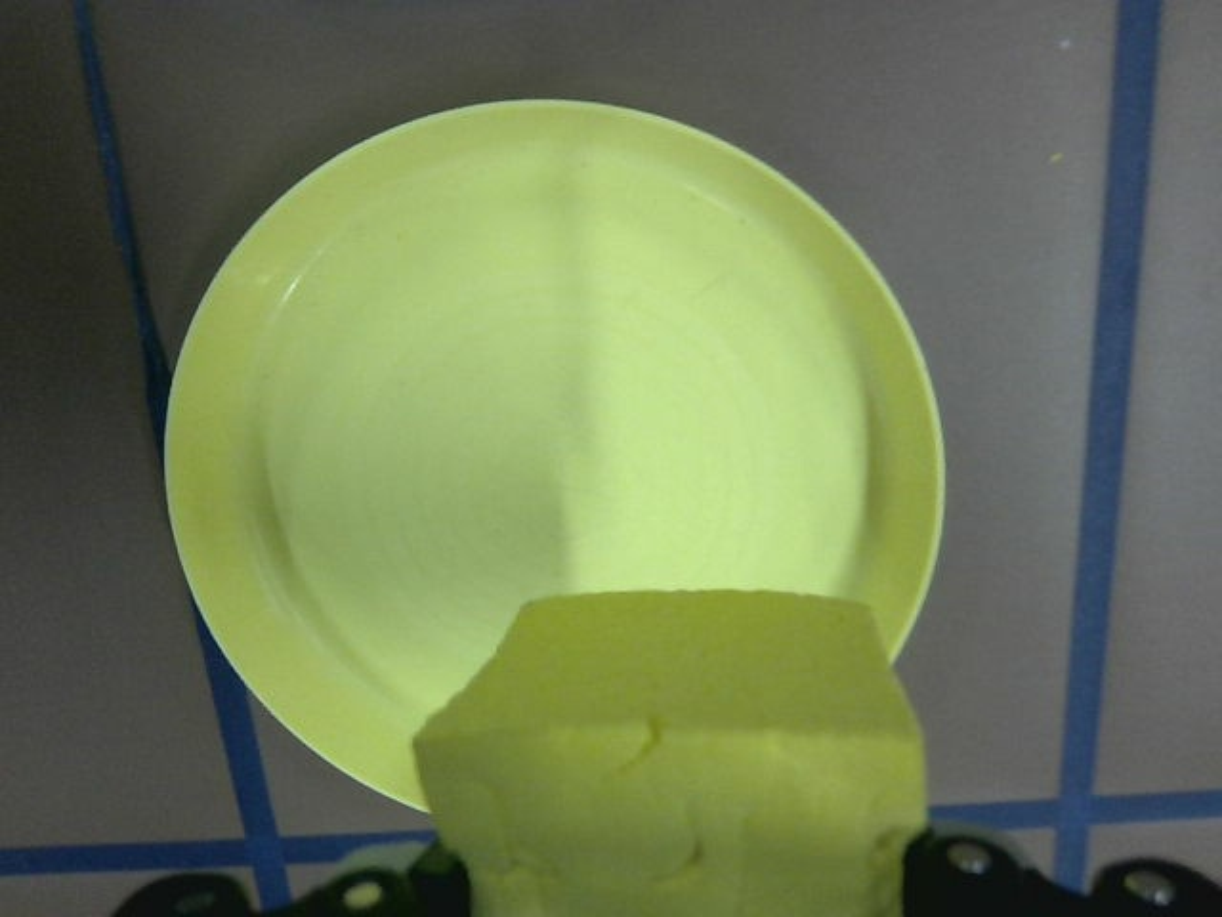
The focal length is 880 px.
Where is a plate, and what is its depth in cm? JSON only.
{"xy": [556, 440], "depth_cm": 23.9}
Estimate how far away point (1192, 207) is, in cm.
22.7
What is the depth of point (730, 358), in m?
0.233
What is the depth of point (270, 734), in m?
0.269
